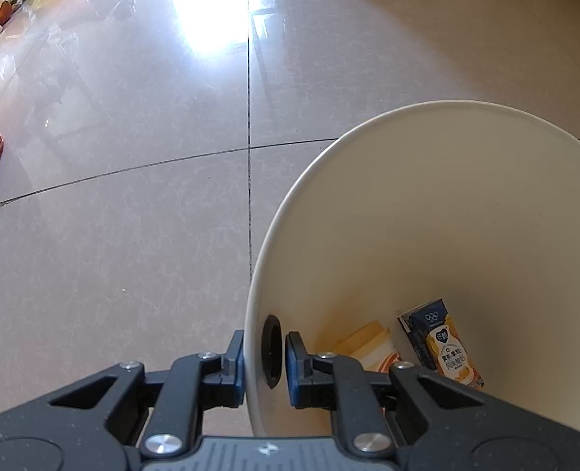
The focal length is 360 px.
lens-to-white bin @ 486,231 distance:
22.5 cm
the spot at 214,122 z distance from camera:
55.2 cm
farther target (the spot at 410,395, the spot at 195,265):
The spot at 195,265
